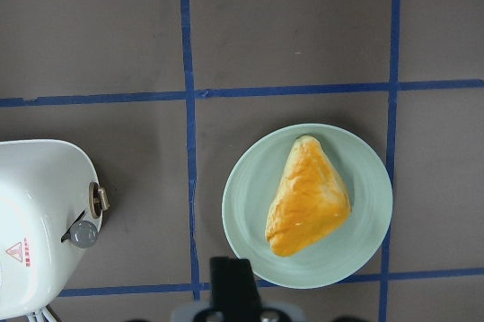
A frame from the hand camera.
The lateral correction needed for the toaster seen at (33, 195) is to the left.
Ignoring sideways offset, the toaster is ahead of the fingertips along the gripper's axis by 0.181 m.
